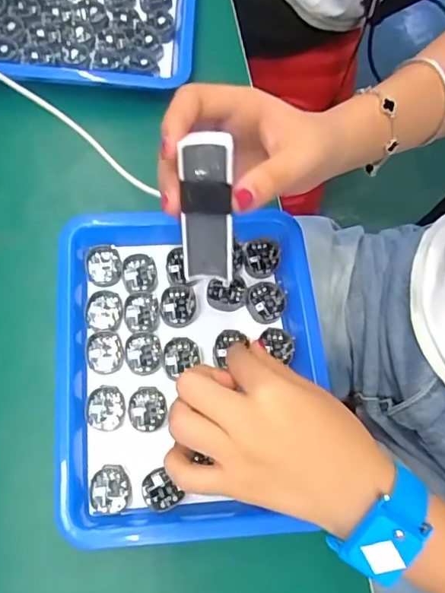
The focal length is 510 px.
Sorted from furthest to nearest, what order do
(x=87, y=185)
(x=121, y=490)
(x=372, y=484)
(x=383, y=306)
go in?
1. (x=383, y=306)
2. (x=87, y=185)
3. (x=121, y=490)
4. (x=372, y=484)

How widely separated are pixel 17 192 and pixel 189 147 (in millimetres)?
199

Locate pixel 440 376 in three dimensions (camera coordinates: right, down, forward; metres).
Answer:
(0.164, 0.061, 0.402)

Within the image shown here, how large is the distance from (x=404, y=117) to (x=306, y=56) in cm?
49.1

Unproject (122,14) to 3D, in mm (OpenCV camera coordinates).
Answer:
(-88, -247, 451)

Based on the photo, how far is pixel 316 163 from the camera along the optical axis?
287 millimetres

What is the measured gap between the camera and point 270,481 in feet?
0.889

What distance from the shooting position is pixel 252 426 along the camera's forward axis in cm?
27.4

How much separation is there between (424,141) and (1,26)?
354 millimetres

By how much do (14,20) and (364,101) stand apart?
0.304 m

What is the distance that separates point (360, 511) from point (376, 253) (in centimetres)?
29.3

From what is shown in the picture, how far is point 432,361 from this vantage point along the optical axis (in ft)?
1.328

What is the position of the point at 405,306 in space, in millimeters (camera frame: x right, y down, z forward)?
(155, 9, 452)

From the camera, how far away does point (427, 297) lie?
1.380 feet

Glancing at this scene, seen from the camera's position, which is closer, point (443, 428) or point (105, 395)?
point (105, 395)

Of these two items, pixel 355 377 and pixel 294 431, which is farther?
pixel 355 377

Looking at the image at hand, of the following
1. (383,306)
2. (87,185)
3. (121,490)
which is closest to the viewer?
(121,490)

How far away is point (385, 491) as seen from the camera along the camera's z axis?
0.263 meters

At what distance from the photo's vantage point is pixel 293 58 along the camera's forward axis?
0.784 metres

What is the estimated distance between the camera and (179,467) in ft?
0.917

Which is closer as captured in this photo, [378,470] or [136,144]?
[378,470]

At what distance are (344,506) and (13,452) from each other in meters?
0.222

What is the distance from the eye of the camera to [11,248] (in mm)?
371
